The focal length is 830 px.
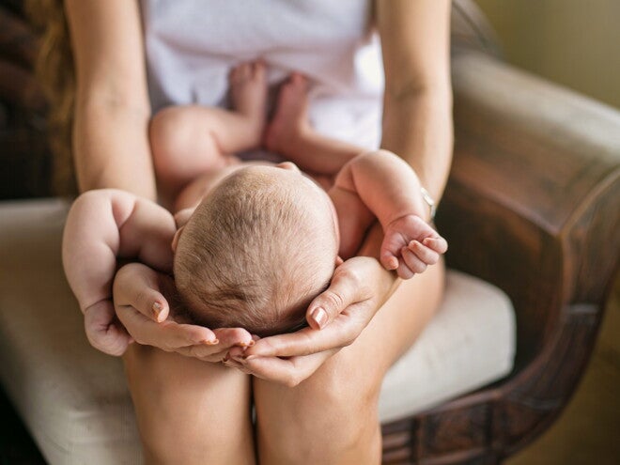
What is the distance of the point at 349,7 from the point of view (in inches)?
47.1

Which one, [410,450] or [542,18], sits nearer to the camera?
[410,450]

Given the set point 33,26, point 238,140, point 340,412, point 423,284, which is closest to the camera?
point 340,412

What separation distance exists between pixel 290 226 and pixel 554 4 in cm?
146

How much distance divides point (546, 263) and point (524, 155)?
155 millimetres

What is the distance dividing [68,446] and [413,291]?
44 centimetres

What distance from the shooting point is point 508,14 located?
2154 mm

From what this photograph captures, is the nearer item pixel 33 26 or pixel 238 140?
pixel 238 140

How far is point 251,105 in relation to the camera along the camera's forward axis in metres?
1.23

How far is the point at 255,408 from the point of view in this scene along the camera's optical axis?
2.91 feet

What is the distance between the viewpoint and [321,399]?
33.4 inches

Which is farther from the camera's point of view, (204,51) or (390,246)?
(204,51)

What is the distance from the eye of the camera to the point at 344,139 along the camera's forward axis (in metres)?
1.26

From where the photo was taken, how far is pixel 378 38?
127 centimetres

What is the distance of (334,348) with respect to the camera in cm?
82

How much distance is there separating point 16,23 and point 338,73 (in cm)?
101

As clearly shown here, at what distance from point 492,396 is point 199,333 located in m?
0.59

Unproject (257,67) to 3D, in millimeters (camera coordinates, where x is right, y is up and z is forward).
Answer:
(-78, 249, 1249)

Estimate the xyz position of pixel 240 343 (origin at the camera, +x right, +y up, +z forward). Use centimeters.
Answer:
(-6, -10, 72)

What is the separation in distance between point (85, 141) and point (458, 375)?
590mm

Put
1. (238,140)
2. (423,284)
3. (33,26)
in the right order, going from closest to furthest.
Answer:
(423,284), (238,140), (33,26)

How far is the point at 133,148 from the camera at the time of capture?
110 cm

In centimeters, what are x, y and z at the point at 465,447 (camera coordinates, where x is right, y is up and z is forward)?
(22, -31, 119)
